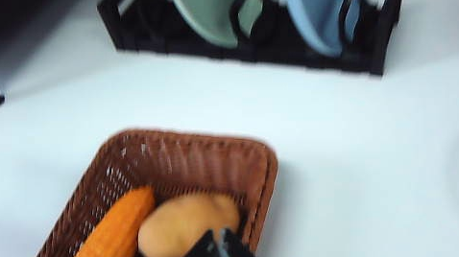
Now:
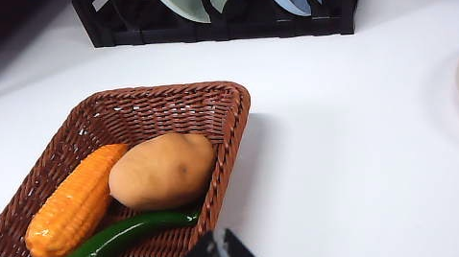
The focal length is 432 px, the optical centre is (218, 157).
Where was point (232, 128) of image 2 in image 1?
[259, 197]
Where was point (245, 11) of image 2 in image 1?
[272, 34]
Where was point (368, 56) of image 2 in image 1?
[395, 106]
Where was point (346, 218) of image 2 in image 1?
out of view
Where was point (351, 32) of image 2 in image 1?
[381, 72]
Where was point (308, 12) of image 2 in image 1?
[338, 52]
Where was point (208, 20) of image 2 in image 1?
[235, 45]
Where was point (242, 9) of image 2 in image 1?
[269, 31]
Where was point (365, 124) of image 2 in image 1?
[386, 189]
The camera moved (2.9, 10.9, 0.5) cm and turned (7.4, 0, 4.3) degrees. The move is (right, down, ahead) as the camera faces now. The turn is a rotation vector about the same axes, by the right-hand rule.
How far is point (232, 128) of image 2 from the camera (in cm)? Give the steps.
In image 1: (259, 197)
Lens distortion: small
Corrected for the turn = (259, 197) rotated by (-7.4, 0, -4.3) degrees = (265, 251)
Disparity in y = 251 − 128 = 123 px
Pixels from centre = 251 − 157 = 94 px
Depth = (focal length × move down − pixels from centre × move ahead) ÷ disparity = (432 × 10.9 − 94 × 0.5) ÷ 123 = (4708.8 − 47) ÷ 123 = 4661.8 ÷ 123 = 37.9 cm
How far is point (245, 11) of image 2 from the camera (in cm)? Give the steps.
In image 1: (272, 34)
Lens distortion: small
Corrected for the turn = (272, 34) rotated by (-7.4, 0, -4.3) degrees = (263, 89)
Disparity in y = 89 − 11 = 78 px
Pixels from centre = 89 − 157 = -68 px
Depth = (focal length × move down − pixels from centre × move ahead) ÷ disparity = (432 × 10.9 − (-68) × 0.5) ÷ 78 = (4708.8 − (-34)) ÷ 78 = 4742.8 ÷ 78 = 60.8 cm
